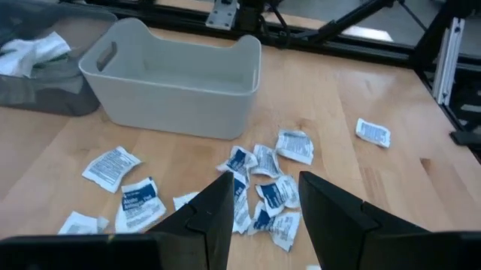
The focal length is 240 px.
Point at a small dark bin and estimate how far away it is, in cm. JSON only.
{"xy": [55, 92], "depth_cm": 31.8}
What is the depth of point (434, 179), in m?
0.310
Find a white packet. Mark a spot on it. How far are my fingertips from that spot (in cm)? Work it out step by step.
Where the fingertips would meet: pixel (265, 180), depth ~ 11.0 cm
White packet: pixel (106, 171), depth ~ 26.1 cm
Ahead = object depth - fingertip depth = 26.1 - 11.0 = 15.1 cm
Right of the fingertips ~ -15.7 cm
Down from the fingertips ~ 1.8 cm
Total distance = sqrt(ahead**2 + right**2 + down**2) = sqrt(15.1**2 + (-15.7)**2 + 1.8**2) = 21.9 cm
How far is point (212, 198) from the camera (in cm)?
7.9
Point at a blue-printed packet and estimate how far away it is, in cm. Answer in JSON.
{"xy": [278, 192], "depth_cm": 26.8}
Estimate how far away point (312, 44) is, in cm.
48.5
